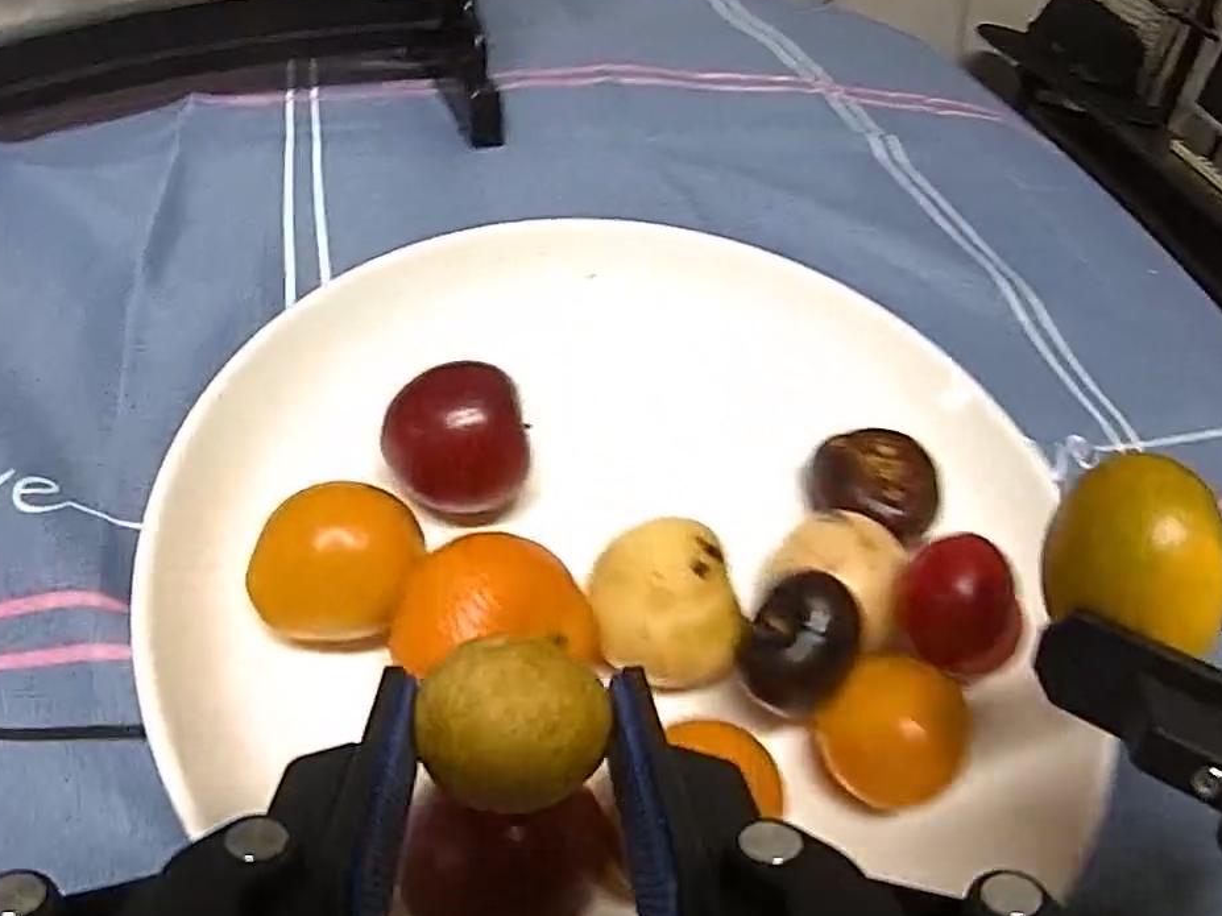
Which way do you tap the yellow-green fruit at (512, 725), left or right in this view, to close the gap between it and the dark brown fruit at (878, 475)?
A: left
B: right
B
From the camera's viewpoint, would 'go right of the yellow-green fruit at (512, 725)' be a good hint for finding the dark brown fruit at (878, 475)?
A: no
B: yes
B
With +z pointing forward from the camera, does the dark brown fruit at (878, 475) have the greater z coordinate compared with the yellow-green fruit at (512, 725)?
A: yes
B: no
A
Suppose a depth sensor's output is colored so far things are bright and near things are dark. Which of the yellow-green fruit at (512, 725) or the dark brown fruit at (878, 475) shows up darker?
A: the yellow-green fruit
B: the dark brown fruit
A
